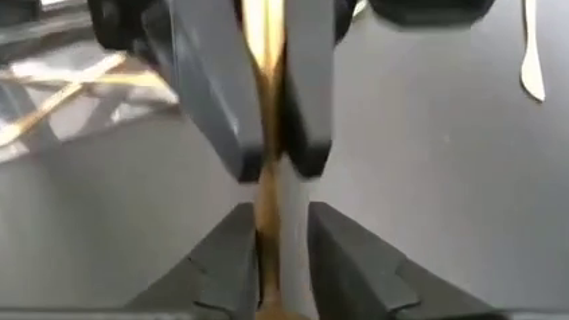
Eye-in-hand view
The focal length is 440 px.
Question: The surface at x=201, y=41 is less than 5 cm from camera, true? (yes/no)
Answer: no

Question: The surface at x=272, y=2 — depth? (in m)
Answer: 0.086 m from the camera.

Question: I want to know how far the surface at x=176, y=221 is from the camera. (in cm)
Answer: That's 32.5 cm.

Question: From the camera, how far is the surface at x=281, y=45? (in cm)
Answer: It's 8.7 cm away.

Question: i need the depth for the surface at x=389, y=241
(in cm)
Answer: That's 30.9 cm.

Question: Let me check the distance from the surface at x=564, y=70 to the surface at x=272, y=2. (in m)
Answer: I get 0.410 m.

